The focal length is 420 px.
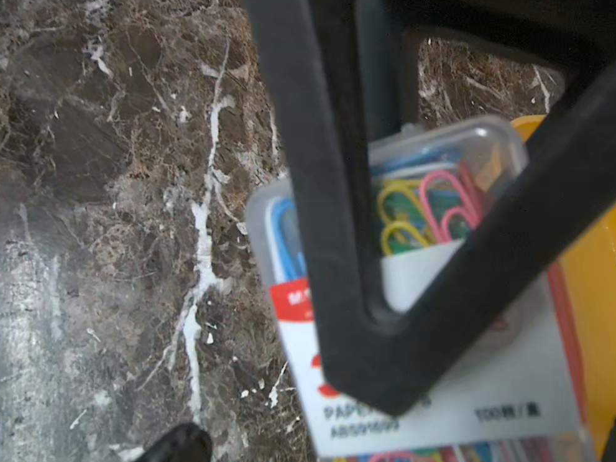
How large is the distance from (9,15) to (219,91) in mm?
145

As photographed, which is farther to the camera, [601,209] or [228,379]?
[228,379]

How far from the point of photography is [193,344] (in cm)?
28.7

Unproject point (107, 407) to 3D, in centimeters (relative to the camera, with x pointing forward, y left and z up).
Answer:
(27.4, 10.7, -9.1)

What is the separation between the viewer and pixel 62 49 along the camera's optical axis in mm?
342

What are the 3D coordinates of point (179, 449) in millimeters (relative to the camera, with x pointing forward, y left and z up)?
(96, 24, -41)

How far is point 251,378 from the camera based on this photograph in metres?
0.28

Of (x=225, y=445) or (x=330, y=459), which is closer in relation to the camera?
(x=330, y=459)

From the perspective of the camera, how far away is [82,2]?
0.36 metres

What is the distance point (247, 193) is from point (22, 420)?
0.546 feet

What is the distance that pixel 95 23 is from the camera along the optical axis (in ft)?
1.15

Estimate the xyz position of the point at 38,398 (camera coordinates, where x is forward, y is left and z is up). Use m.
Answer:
(0.274, 0.139, -0.083)

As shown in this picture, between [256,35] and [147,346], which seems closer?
[256,35]

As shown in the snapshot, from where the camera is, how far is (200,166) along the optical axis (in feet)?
1.06

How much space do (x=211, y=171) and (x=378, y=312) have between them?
27.5 cm

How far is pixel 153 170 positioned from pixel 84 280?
0.250 ft

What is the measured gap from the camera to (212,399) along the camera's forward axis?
10.96 inches

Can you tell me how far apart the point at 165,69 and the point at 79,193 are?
10.5cm

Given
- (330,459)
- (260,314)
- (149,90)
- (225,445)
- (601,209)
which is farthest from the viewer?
(149,90)

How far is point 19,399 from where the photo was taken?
0.897 feet

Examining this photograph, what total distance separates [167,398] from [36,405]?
2.48 inches

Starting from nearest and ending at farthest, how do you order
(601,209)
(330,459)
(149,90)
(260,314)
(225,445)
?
(601,209), (330,459), (225,445), (260,314), (149,90)

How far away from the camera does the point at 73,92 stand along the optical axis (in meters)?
0.33
